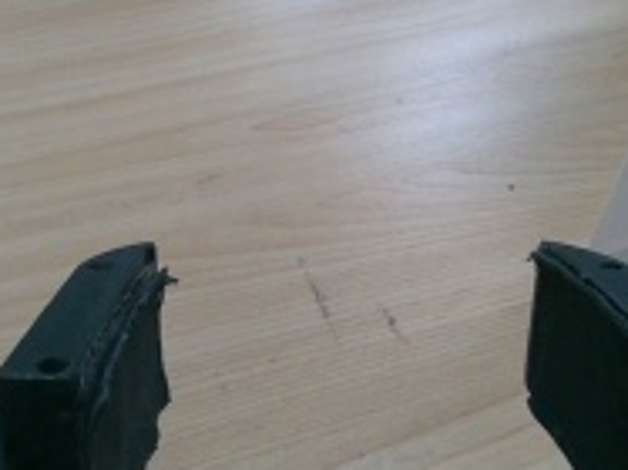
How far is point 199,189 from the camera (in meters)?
0.298

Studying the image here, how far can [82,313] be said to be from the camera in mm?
80

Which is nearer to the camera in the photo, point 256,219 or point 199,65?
point 256,219

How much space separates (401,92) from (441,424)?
17.7 cm

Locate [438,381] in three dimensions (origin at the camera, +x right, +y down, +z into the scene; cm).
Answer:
(4.0, 4.8, 24.2)

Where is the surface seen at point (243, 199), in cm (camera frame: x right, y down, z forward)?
(-2.9, -1.4, 29.6)

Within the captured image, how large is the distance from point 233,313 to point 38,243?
3.23 inches

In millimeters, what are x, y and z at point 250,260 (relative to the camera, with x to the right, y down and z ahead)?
(-25, 10, 274)

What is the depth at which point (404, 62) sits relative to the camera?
1.218 feet

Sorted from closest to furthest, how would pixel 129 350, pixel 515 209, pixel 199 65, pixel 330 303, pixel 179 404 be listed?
pixel 129 350 → pixel 179 404 → pixel 330 303 → pixel 515 209 → pixel 199 65

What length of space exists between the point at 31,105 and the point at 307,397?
0.194 m

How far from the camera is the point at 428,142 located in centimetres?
32.9

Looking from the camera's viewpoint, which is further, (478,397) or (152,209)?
(152,209)

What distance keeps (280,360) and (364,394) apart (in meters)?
0.030

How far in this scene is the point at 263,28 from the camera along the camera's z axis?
38.5 centimetres

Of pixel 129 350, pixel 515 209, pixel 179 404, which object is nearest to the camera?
pixel 129 350

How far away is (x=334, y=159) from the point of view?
31.7 cm

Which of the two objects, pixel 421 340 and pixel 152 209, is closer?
pixel 421 340

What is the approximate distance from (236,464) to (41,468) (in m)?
0.155

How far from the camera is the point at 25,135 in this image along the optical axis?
1.031 feet

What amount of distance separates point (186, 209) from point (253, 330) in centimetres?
6.5

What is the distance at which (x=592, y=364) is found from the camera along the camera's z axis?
8.8 centimetres

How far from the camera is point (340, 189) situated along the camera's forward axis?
11.95 inches
